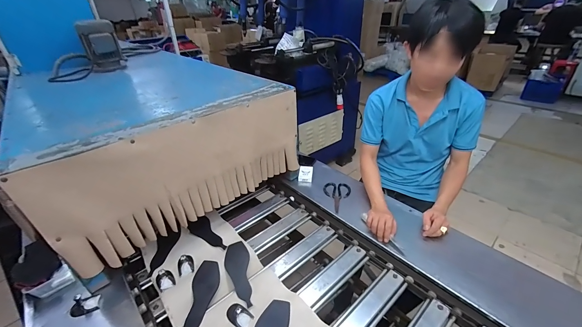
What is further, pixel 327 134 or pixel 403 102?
pixel 327 134

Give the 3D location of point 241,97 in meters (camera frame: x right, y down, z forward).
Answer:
(-0.172, -0.229, 0.900)

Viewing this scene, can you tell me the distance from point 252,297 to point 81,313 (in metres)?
0.47

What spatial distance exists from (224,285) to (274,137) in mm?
528

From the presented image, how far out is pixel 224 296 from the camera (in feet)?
2.49

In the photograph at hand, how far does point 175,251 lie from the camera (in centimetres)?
90.7

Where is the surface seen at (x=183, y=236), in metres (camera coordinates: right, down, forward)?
(-0.394, 0.268, 0.952)

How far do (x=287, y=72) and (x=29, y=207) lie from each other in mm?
1653

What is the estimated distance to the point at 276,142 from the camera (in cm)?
100.4

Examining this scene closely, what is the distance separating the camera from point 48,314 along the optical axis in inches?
28.63

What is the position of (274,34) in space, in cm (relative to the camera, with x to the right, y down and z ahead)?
(-15.6, -121.5, 246.2)

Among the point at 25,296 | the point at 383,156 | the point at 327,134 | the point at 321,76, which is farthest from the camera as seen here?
the point at 327,134

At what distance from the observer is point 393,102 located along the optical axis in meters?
0.99

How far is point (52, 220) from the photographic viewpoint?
63.1cm

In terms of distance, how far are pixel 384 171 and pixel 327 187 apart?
10.07 inches

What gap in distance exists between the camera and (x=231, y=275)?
817 mm

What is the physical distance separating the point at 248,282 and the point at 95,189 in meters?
0.48

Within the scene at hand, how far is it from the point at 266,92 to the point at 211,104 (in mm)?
208

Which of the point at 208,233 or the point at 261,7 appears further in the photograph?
the point at 261,7

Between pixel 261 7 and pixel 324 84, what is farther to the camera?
pixel 261 7

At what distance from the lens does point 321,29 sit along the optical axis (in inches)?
91.40

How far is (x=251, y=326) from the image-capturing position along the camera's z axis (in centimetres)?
68.6

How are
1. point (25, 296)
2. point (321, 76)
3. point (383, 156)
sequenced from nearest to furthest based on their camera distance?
point (25, 296)
point (383, 156)
point (321, 76)
